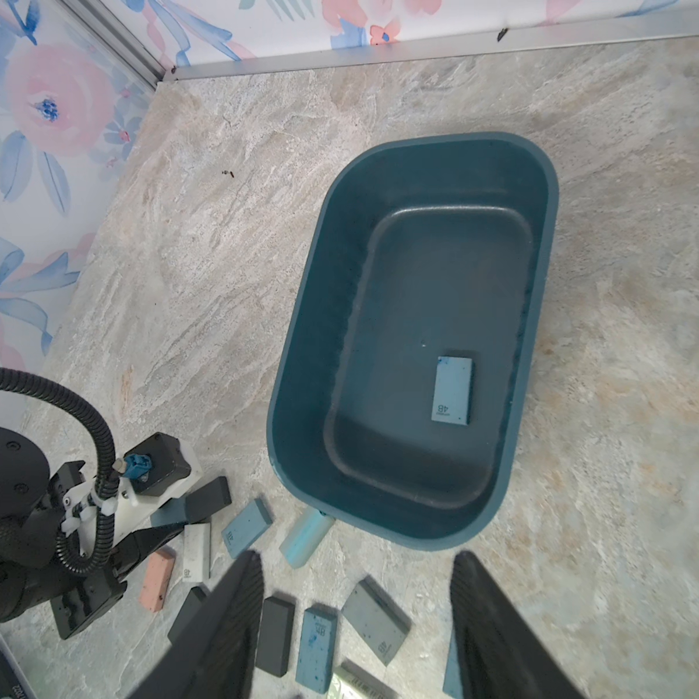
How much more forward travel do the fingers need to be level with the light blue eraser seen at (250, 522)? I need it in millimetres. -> 172
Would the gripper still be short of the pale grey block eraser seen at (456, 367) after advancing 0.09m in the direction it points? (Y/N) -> Y
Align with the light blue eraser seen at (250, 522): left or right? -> left
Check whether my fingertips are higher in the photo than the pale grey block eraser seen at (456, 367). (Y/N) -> N
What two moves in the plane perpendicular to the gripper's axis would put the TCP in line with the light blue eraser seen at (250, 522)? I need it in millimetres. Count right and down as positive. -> [-93, 181]
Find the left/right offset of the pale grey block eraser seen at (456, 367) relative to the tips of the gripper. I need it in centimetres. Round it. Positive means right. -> 7
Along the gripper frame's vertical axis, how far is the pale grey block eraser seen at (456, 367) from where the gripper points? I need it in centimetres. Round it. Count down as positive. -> 5
